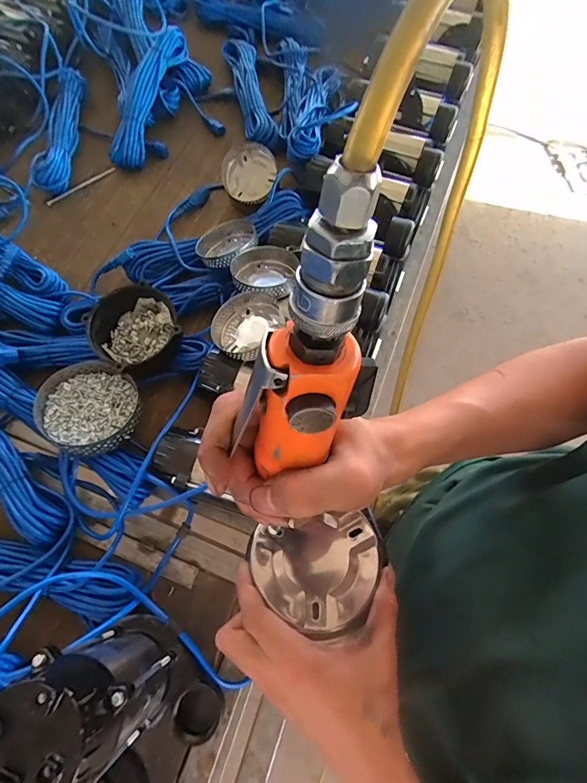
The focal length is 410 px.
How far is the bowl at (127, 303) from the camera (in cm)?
61.7
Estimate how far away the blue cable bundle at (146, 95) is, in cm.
87.5
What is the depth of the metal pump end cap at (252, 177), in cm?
78.7
